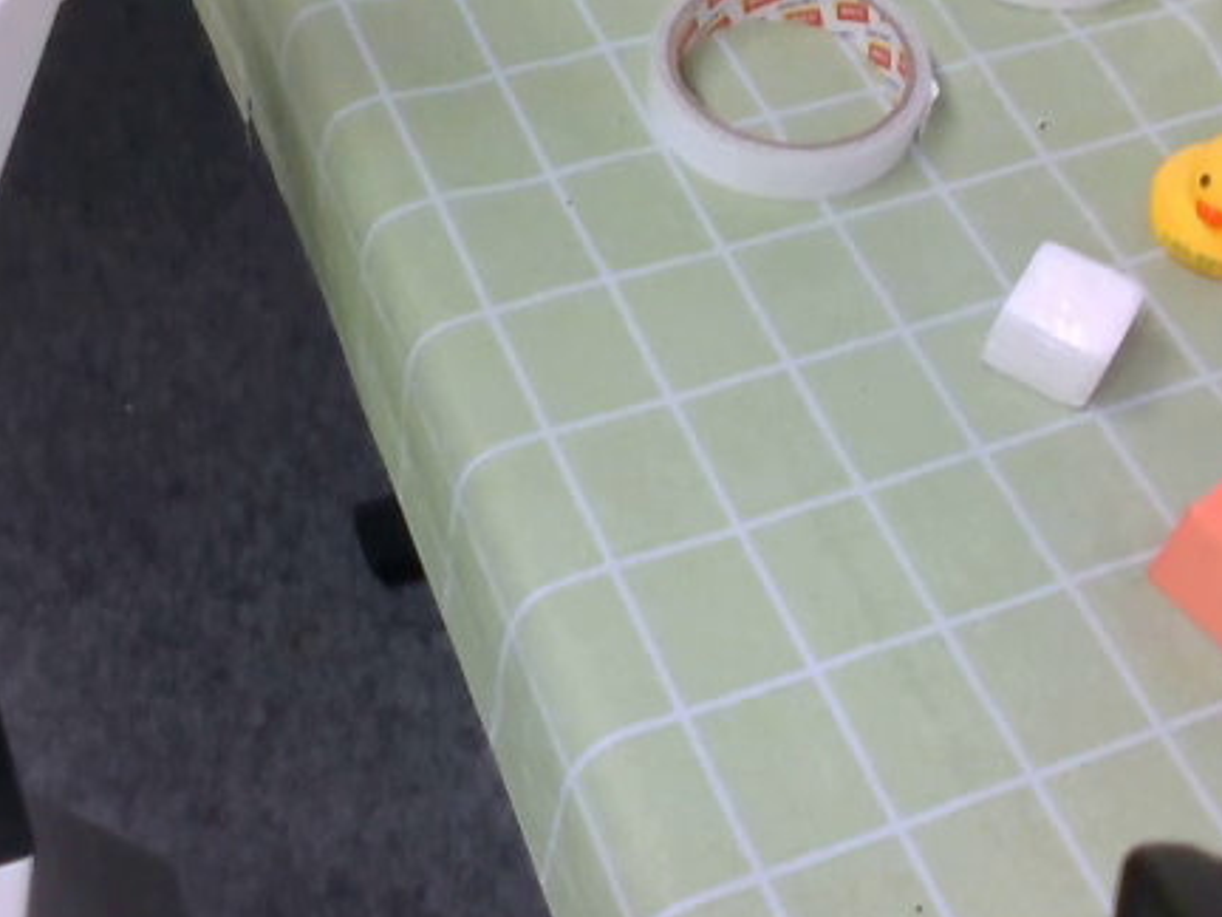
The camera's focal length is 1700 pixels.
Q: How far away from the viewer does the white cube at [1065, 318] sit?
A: Depth: 50.9 centimetres.
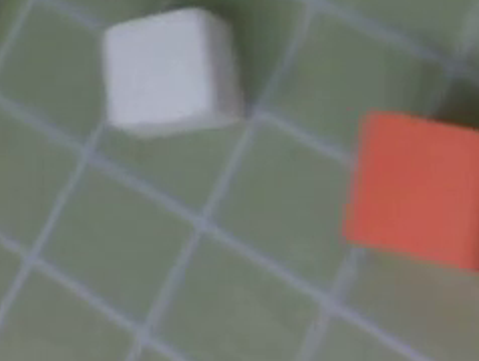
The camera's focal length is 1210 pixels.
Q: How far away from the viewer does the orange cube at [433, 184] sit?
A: Depth: 32.4 centimetres.
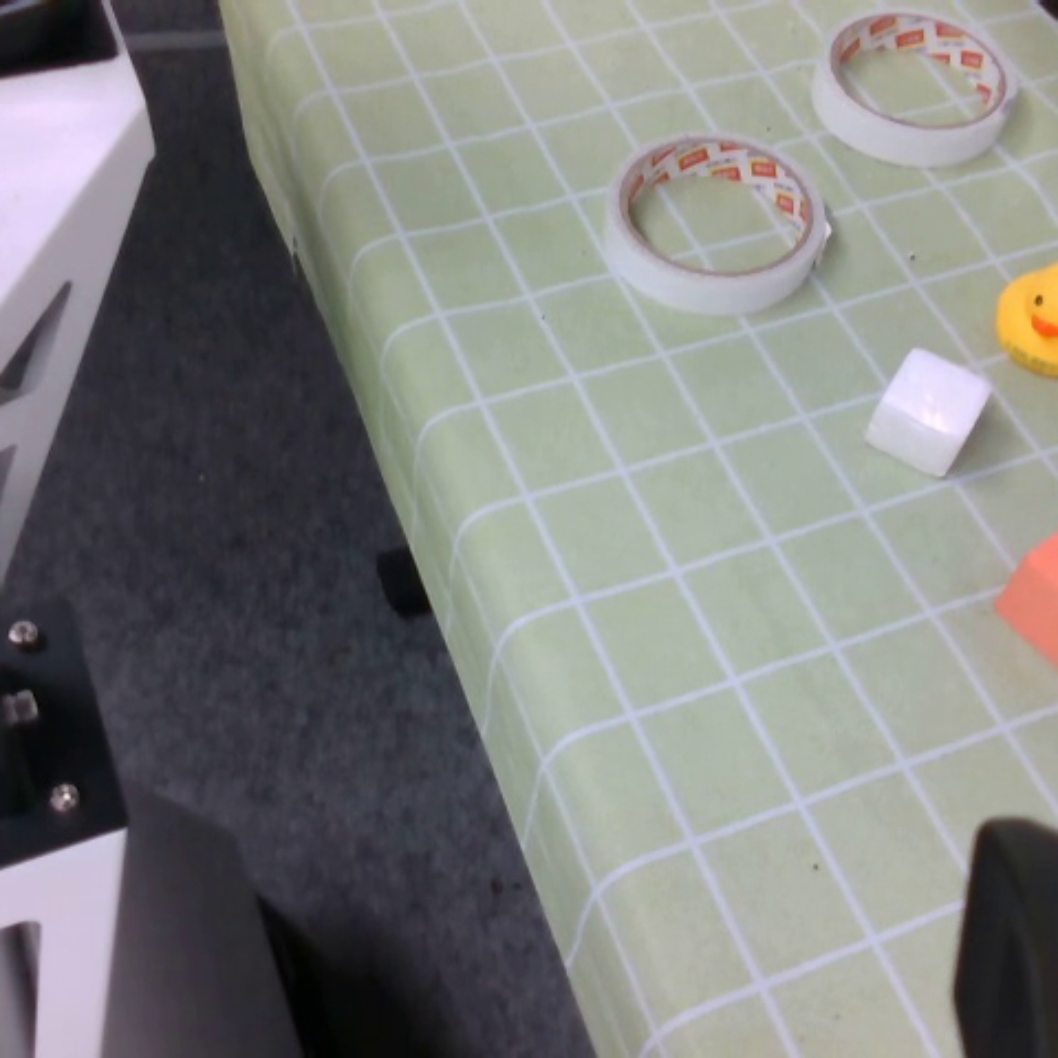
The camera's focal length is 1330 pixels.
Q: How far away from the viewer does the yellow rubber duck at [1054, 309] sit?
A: Depth: 53.2 centimetres.
